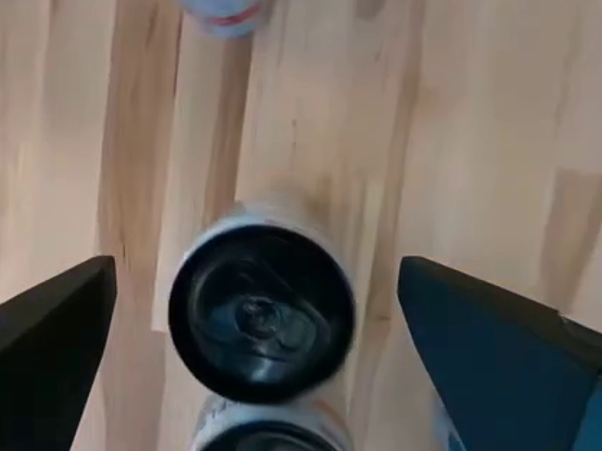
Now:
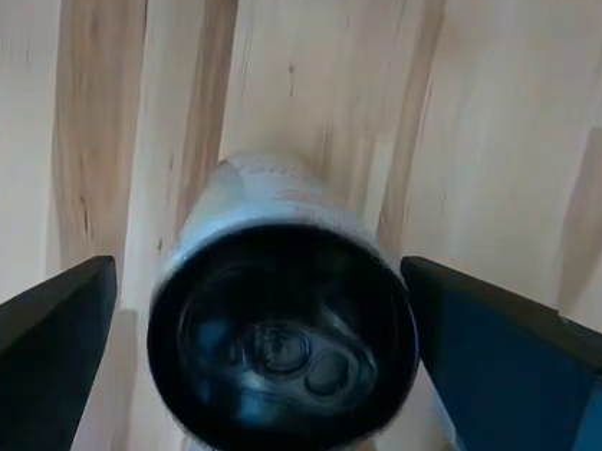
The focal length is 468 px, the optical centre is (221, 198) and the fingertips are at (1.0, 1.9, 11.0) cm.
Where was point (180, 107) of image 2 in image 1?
[202, 158]
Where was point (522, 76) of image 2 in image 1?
[491, 128]
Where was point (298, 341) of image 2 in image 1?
[275, 314]
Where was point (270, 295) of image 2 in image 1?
[256, 281]
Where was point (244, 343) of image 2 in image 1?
[237, 316]
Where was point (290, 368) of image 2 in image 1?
[270, 333]
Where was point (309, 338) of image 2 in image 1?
[283, 312]
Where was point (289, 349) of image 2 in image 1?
[269, 320]
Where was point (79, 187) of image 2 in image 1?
[119, 227]
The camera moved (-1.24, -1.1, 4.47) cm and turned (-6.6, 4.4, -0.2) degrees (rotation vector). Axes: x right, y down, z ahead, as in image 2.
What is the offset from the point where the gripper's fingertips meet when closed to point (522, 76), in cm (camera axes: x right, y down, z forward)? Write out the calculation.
Same point in image 1: (491, 128)
Lens distortion: small
With the camera's turn undone = (491, 128) rotated by (6.6, -4.4, 0.2) degrees = (451, 77)
Disparity in x = 451 - 522 = -71 px
Pixels from centre = 451 - 221 = 230 px
Depth = (focal length * move right - pixels from centre * move ahead) / disparity = (468 * (-1.24) - 230 * 4.47) / (-71) = (-580.32 - 1028.1) / (-71) = -1608.42 / (-71) = 22.7 cm
Right of the camera ~ 14.8 cm
Down from the camera ~ -6.0 cm
Offset = (right, down, depth) - fingertips = (14.8, -6.0, 22.7) - (1.0, 1.9, 11.0) = (13.8, -7.9, 11.7) cm
Between the fingers? no
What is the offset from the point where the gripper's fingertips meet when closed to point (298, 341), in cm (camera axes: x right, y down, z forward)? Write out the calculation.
Same point in image 1: (275, 314)
Lens distortion: small
With the camera's turn undone = (275, 314) rotated by (6.6, -4.4, 0.2) degrees = (238, 258)
Disparity in y = 258 - 341 = -83 px
Pixels from centre = 258 - 198 = 60 px
Depth = (focal length * move down - pixels from centre * move ahead) / disparity = (468 * (-1.1) - 60 * 4.47) / (-83) = (-514.8 - 268.2) / (-83) = -783 / (-83) = 9.4 cm
Right of the camera = (x - centre x) * depth / focal length = (298 - 221) * 9.4 / 468 = 1.5 cm
Down from the camera = (y - centre y) * depth / focal length = (341 - 198) * 9.4 / 468 = 2.9 cm
Offset = (right, down, depth) - fingertips = (1.5, 2.9, 9.4) - (1.0, 1.9, 11.0) = (0.5, 1.0, -1.6) cm
Between the fingers? yes
